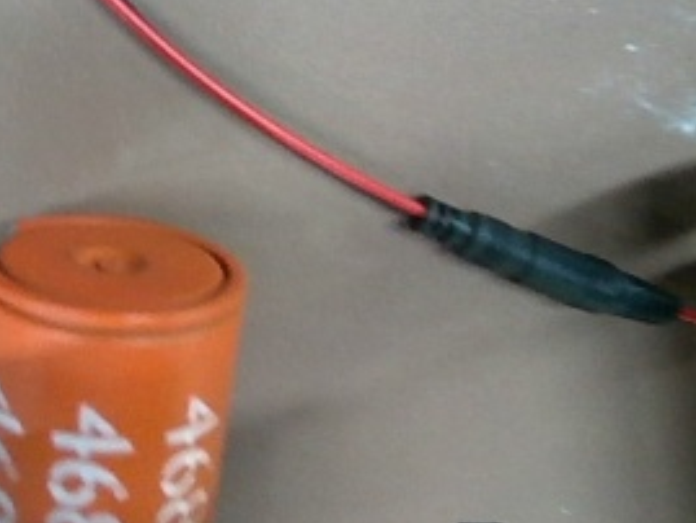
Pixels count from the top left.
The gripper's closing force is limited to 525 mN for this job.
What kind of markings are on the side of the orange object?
White printed numbers
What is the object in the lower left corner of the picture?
It is an orange cylinder with pale characters printed on its side.
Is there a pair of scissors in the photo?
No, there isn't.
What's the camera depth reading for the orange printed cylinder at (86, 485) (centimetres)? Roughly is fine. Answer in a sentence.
The orange printed cylinder at (86, 485) sits about 15cm away.
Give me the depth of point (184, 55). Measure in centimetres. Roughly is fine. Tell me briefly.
Depth: 17cm.
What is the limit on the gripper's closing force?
The closing force is limited to 525 mN.
